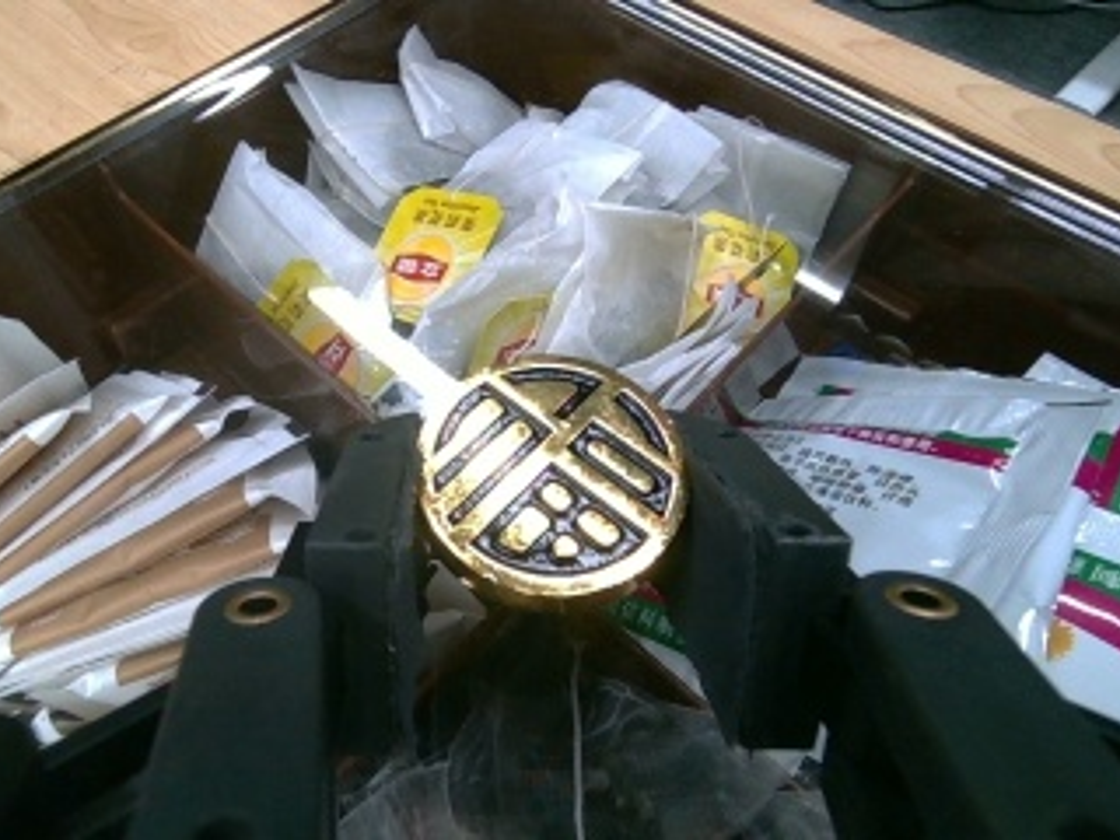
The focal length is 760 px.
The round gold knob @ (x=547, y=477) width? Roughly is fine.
The span of the round gold knob @ (x=547, y=477) from edge to edge is 1 inch.
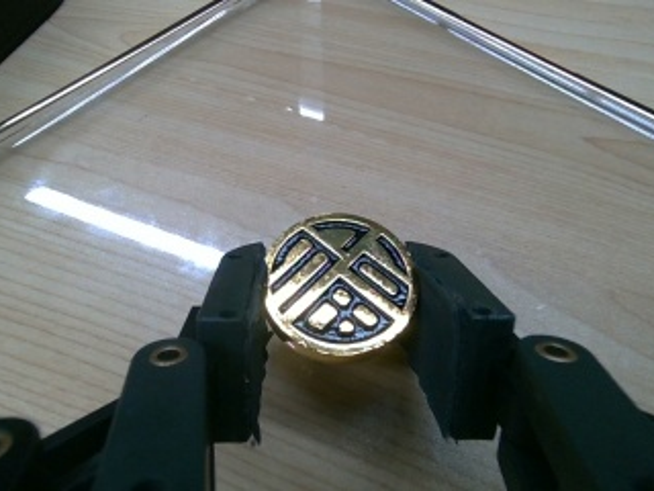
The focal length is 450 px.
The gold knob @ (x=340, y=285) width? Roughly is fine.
The span of the gold knob @ (x=340, y=285) from edge to edge is 1 inch.
